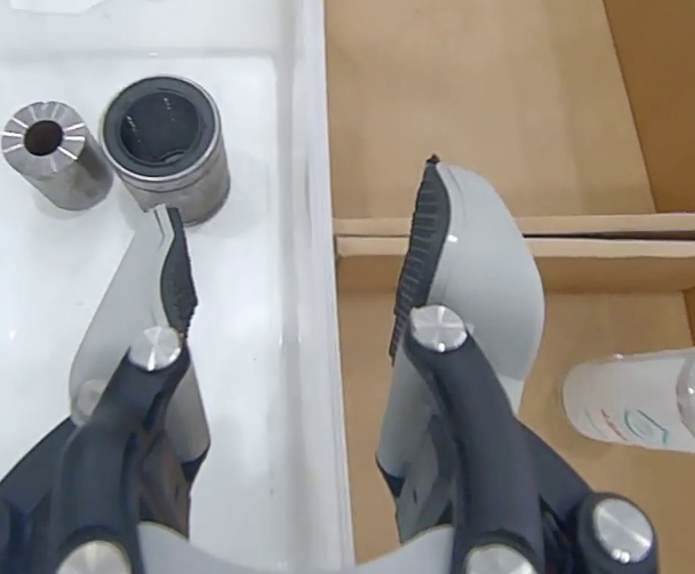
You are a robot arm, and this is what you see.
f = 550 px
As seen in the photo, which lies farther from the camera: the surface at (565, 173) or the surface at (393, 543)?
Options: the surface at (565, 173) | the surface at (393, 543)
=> the surface at (565, 173)
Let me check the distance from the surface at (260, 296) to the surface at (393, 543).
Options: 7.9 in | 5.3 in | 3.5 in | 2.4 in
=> 5.3 in
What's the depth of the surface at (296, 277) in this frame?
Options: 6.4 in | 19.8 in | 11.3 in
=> 11.3 in
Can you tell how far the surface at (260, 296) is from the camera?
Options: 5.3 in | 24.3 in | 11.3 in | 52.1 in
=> 11.3 in
